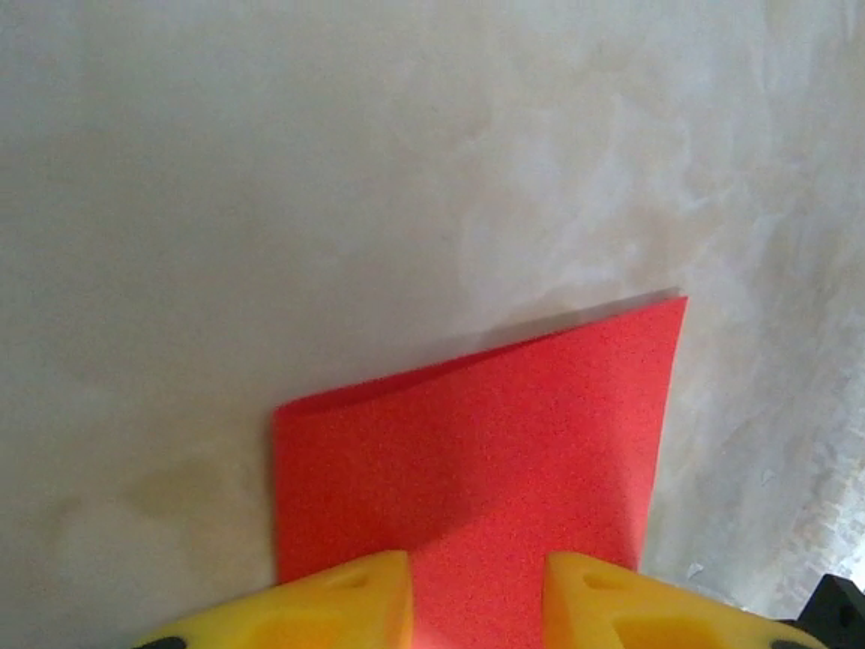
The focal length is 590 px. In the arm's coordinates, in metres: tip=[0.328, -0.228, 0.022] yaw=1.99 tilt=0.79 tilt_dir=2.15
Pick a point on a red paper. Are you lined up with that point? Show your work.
Red paper: pixel (477, 463)
Going straight down, the gripper lands at: (441, 556)
Offset right in the picture ≈ 0.008 m
Offset up in the picture ≈ 0.015 m
Picture right, in the arm's axes = (cos(yaw), sin(yaw)) = (cos(1.99), sin(1.99)) = (-0.407, 0.913)
Picture up, in the arm's axes = (-sin(yaw), cos(yaw)) = (-0.913, -0.407)
Move = offset right × picture right + offset up × picture up = 0.008 × (-0.407, 0.913) + 0.015 × (-0.913, -0.407) = (-0.017, 0.001) m
New position = tip + move = (0.328, -0.228) + (-0.017, 0.001) = (0.311, -0.227) m
Length of the move = √((-0.017)² + 0.001²) = 0.017 m
Lined up (within 0.02 m)? 0.017 < 0.02, so yes
